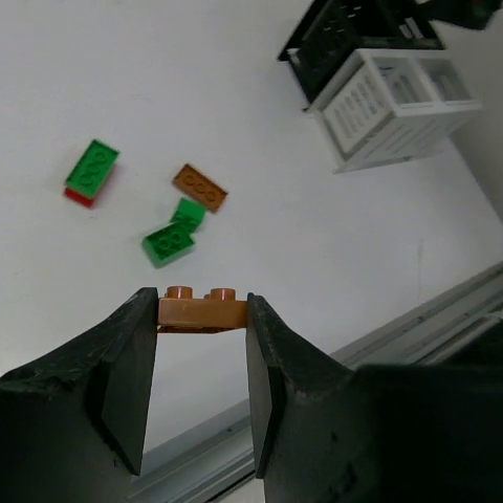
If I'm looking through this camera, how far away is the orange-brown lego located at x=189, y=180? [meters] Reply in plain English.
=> The camera sees the orange-brown lego located at x=189, y=180 at a depth of 0.495m.
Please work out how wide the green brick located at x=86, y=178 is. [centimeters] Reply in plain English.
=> The real width of the green brick located at x=86, y=178 is roughly 3.2cm.
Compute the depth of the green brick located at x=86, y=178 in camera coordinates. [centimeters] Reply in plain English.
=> The camera sees the green brick located at x=86, y=178 at a depth of 42.7cm.
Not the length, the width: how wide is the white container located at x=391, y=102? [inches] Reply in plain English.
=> From the image, the width of the white container located at x=391, y=102 is estimated at 8.1in.
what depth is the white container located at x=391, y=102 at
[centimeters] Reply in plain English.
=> The white container located at x=391, y=102 has a depth from the camera of 49.7cm.
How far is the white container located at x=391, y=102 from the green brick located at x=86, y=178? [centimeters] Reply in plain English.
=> The segment joining the white container located at x=391, y=102 and the green brick located at x=86, y=178 has a length of 37.1cm.
